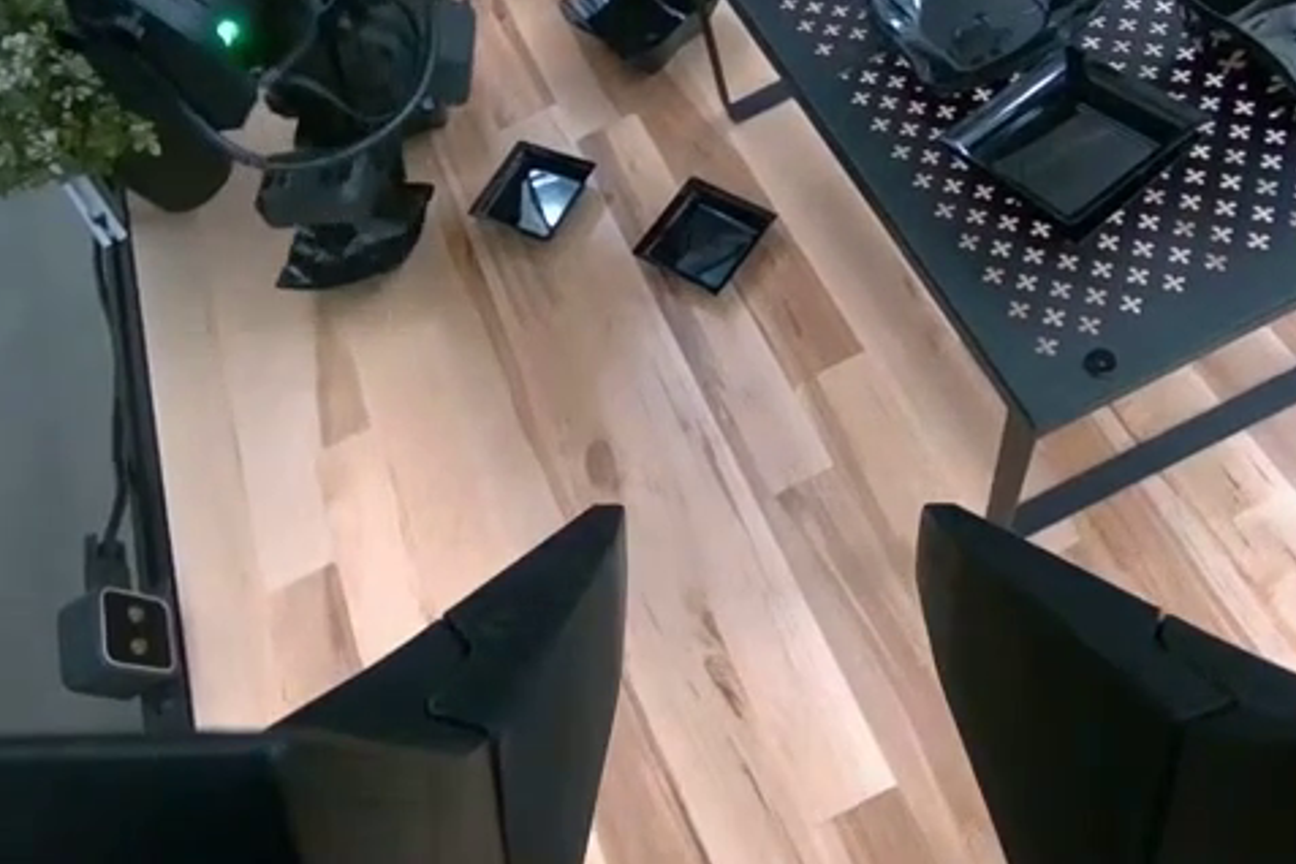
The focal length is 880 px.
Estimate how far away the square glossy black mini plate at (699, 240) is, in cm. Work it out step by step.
Actual size ≈ 5.6 cm
Edges: (683, 275), (724, 192)
Size in the image = √((724 - 683)² + (275 - 192)²) = 93 px
Depth = focal length × actual size / size in the image = 880 × 5.6 / 93 = 53.0 cm
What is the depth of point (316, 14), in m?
0.416
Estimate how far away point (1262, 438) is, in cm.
41.0
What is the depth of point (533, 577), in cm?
8.3
